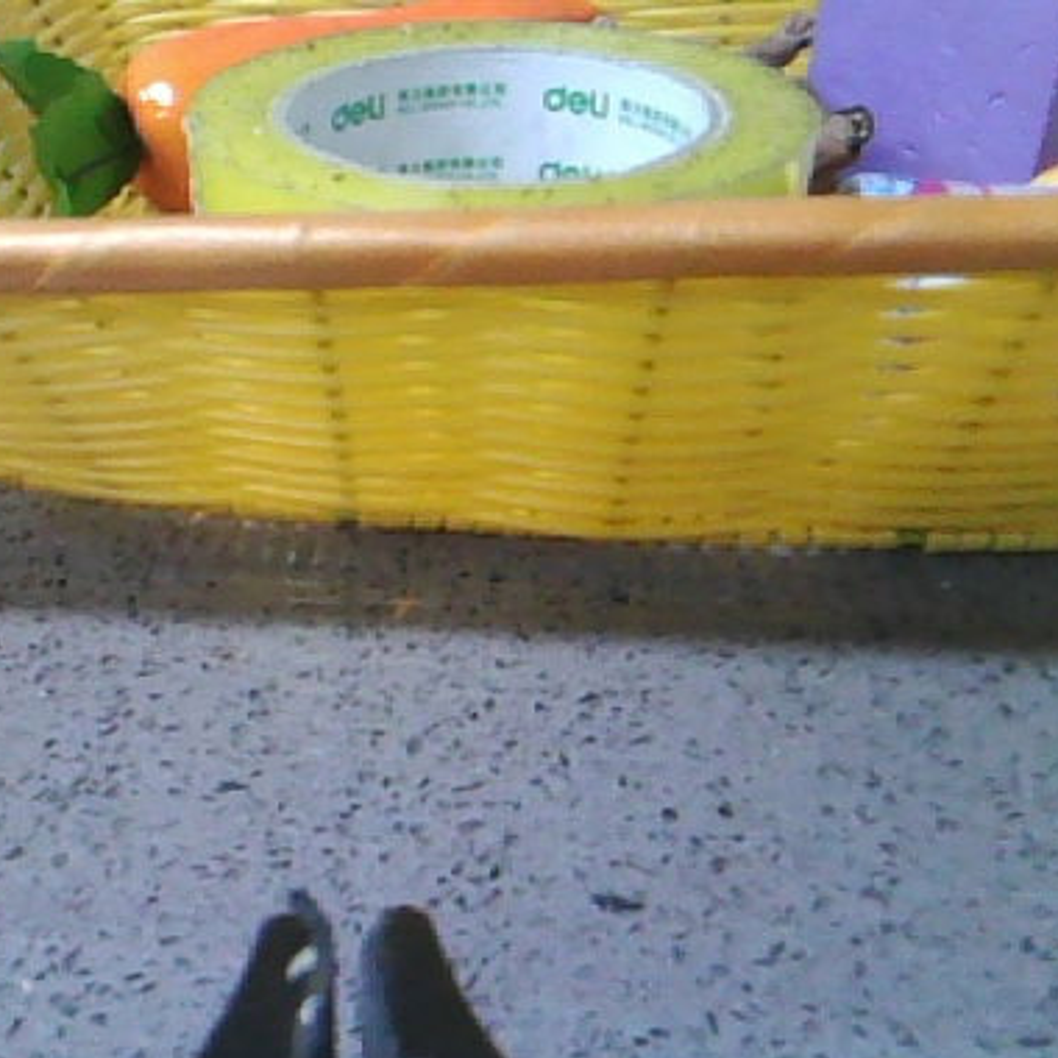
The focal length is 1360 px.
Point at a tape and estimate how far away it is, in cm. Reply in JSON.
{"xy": [438, 112], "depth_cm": 28.4}
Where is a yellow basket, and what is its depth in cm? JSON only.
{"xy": [939, 374], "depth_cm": 18.1}
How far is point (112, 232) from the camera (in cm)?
17.8
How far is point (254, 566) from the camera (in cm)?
23.6
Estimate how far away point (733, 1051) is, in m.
0.16
